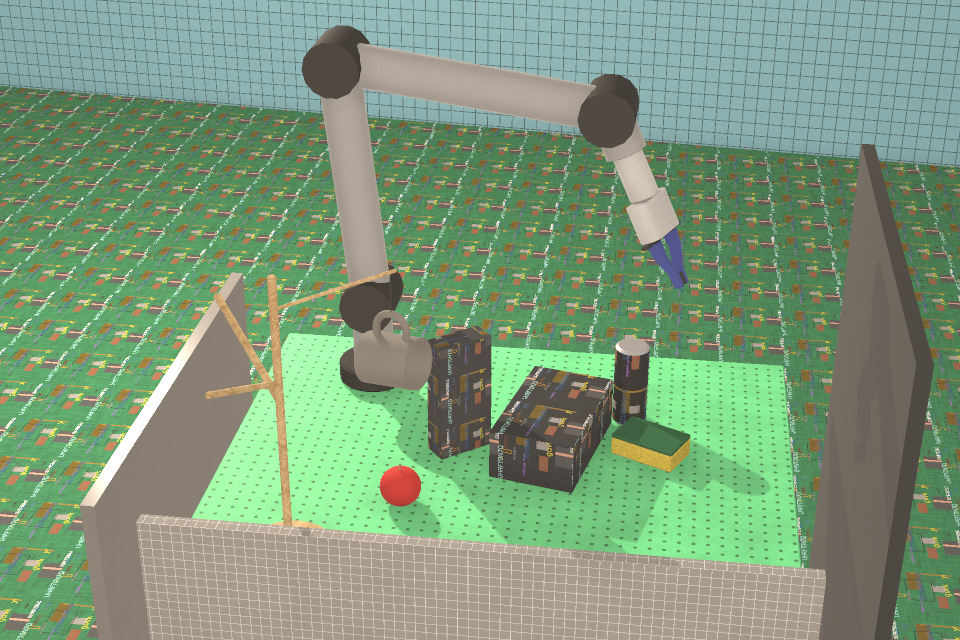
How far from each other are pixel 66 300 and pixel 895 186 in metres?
2.62

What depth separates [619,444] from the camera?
230.8 centimetres

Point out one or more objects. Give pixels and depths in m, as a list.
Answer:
- box (459, 392): 2.271 m
- mug (393, 356): 1.921 m

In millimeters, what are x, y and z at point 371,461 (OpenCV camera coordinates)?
(-164, 214, 2302)

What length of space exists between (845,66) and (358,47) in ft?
10.20

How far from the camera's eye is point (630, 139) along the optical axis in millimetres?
2289

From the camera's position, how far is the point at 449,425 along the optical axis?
2.29 m

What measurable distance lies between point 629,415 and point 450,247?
85.47 inches

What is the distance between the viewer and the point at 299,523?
2.13 m

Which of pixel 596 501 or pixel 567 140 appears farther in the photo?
pixel 567 140

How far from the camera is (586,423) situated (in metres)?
2.25

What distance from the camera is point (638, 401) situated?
7.781 ft

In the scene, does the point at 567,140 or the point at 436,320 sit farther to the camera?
the point at 567,140

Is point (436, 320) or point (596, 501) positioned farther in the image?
point (436, 320)

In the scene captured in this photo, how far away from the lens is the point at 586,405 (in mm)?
2296

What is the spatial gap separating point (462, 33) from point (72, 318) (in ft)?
6.12

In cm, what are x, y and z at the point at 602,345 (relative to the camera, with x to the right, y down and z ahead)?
(31.8, 6.6, 395.3)

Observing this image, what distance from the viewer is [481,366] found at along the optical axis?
2275 mm
